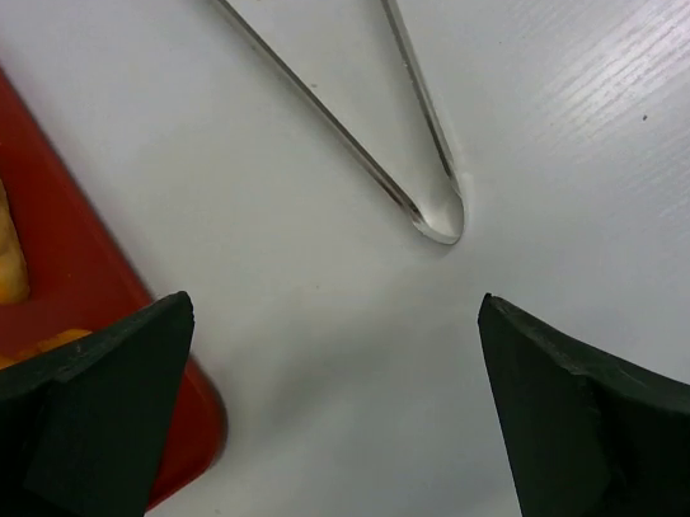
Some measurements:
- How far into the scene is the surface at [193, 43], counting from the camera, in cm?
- 24.6 cm
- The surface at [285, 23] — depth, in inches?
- 8.9 in
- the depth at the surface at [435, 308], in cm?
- 21.9 cm
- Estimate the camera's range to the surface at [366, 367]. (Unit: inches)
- 9.3 in
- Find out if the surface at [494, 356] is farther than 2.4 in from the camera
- yes
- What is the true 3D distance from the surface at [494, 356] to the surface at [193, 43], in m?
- 0.209 m
